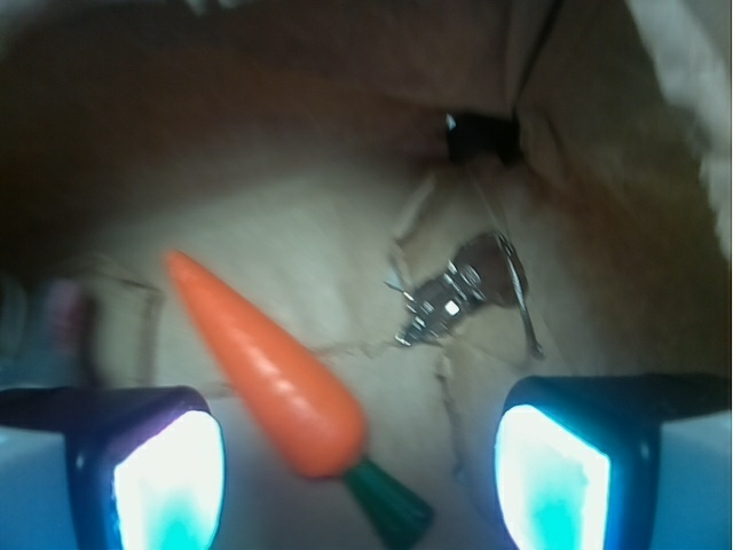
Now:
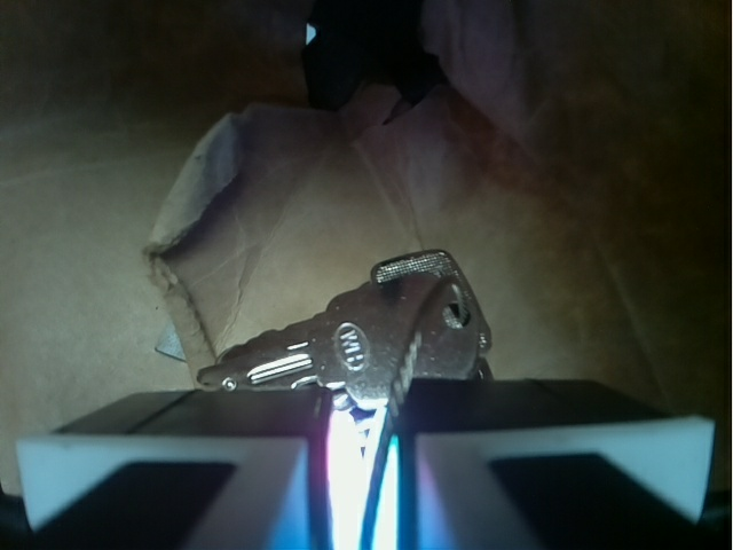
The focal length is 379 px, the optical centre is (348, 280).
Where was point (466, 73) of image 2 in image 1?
[537, 162]
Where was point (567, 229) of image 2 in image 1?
[583, 234]
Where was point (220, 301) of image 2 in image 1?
[415, 262]
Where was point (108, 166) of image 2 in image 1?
[355, 195]
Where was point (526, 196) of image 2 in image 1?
[564, 216]
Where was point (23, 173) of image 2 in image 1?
[317, 198]
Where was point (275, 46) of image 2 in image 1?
[434, 129]
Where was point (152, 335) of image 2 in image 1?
[386, 276]
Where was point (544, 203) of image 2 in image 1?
[572, 220]
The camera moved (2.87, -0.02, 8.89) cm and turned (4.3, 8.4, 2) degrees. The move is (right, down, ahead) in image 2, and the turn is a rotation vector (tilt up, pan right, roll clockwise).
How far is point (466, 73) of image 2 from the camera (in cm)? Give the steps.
In image 1: (537, 162)
Lens distortion: small
Without the rotation = (537, 162) rotated by (-4.3, -8.4, -2) degrees = (466, 193)
Parallax in y = 193 - 73 = 120 px
Pixels from centre = 193 - 280 = -87 px
Depth = (focal length · move down - pixels from centre · move ahead) / parallax = (379 · (-0.02) - (-87) · 8.89) / 120 = (-7.58 - (-773.43)) / 120 = 765.85 / 120 = 6.4 cm
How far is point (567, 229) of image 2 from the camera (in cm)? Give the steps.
In image 1: (583, 234)
Lens distortion: too large to triangulate
Depth ≈ 7.2 cm
